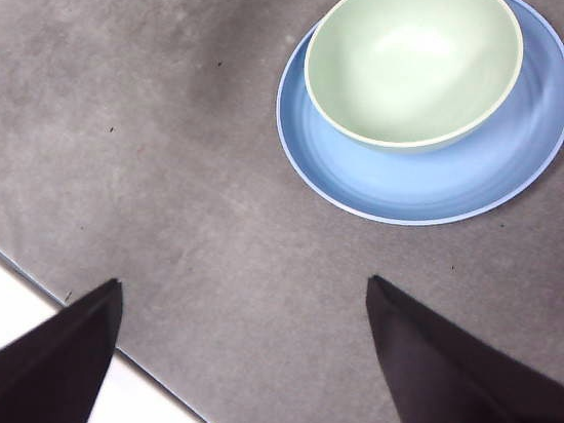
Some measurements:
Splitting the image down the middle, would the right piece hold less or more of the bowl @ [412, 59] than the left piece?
more
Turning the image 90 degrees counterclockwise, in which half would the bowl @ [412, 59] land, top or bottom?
top
